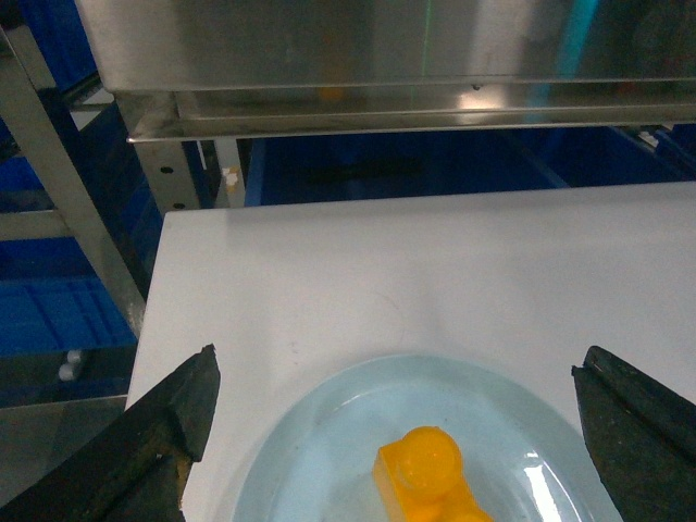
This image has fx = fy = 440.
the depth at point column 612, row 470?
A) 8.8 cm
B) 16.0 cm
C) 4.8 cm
A)
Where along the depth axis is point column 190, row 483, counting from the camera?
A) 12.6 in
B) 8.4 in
B)
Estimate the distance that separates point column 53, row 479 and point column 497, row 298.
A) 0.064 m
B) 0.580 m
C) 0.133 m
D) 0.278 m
D)
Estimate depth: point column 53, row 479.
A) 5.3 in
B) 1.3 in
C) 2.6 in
C)
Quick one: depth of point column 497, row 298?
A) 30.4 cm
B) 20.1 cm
A)
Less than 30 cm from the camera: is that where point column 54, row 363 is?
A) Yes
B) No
B)
